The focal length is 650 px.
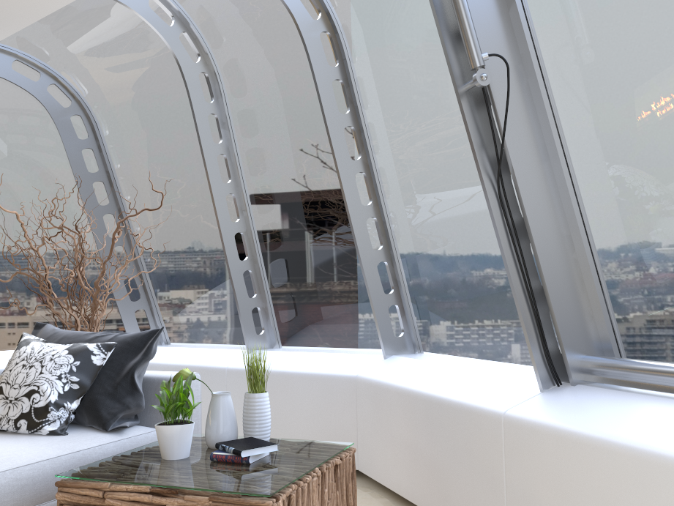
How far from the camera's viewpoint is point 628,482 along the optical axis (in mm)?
1972

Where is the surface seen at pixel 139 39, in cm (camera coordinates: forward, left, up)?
(491, 148, 160)

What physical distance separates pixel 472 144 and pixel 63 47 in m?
3.98

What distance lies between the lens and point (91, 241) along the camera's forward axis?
5.72 meters

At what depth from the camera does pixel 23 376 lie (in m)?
3.41

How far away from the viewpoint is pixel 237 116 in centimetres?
479

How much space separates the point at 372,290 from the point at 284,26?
5.99ft

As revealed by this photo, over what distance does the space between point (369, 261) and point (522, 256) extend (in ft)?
5.27

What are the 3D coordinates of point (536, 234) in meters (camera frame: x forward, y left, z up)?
(2.60, -0.80, 0.07)

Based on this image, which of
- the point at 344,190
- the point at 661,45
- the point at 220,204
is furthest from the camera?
the point at 220,204

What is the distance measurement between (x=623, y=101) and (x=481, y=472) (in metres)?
1.58

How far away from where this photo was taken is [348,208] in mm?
4064

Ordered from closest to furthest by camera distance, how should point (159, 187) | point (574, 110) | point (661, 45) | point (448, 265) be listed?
point (661, 45) < point (574, 110) < point (448, 265) < point (159, 187)

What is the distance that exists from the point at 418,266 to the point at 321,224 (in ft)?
2.91

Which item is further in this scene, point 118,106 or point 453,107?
point 118,106

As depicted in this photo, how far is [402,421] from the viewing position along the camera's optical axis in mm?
3412

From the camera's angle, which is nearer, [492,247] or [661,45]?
[661,45]

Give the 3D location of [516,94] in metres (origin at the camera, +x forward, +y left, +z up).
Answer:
(2.62, -0.72, 0.64)

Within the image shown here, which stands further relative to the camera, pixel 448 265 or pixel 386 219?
pixel 386 219

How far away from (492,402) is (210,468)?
120 cm

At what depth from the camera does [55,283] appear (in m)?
5.53

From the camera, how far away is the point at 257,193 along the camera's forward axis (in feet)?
16.0

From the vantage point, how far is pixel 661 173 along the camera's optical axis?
7.33ft
